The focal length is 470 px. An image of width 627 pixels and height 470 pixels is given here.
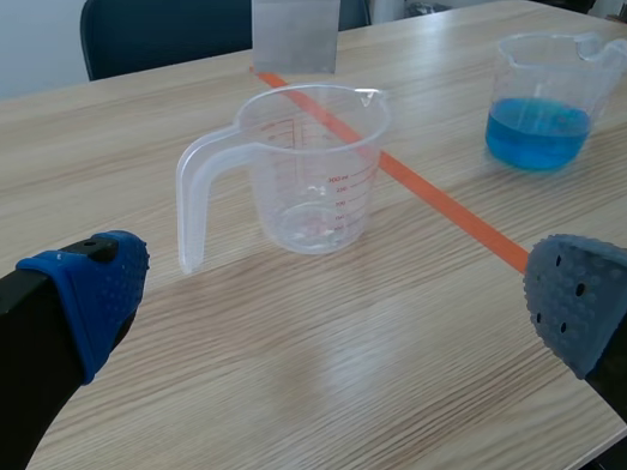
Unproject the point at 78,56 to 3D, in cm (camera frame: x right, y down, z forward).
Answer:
(-49.1, -37.2, 97.6)

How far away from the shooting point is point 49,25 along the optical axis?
912 mm

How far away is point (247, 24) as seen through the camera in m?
0.722

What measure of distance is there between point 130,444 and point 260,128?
0.648 ft

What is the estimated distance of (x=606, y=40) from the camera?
0.676 metres

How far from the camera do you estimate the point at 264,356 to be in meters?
0.260

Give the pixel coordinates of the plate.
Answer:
(295, 18)

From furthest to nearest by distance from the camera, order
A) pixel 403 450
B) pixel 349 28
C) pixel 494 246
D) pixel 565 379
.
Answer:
pixel 349 28 > pixel 494 246 > pixel 565 379 > pixel 403 450

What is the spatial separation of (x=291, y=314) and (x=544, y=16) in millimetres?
737

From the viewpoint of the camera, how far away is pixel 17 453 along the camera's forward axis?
70 millimetres

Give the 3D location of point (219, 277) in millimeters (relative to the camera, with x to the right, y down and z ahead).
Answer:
(-62, 28, 308)

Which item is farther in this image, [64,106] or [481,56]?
[481,56]

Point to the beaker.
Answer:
[312, 167]

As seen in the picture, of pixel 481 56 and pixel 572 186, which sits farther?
pixel 481 56

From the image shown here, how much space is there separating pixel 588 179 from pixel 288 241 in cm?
26.1

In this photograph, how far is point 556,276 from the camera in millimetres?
100

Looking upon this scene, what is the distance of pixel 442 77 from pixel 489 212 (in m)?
0.273

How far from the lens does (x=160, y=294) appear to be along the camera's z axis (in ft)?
0.973

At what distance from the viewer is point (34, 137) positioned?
467 mm
